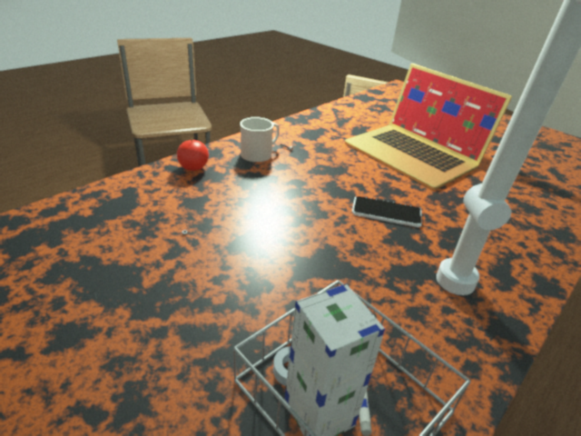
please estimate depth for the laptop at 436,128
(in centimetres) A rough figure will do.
~127 cm
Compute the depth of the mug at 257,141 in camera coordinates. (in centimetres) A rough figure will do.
~111 cm
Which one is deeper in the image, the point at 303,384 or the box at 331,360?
the point at 303,384
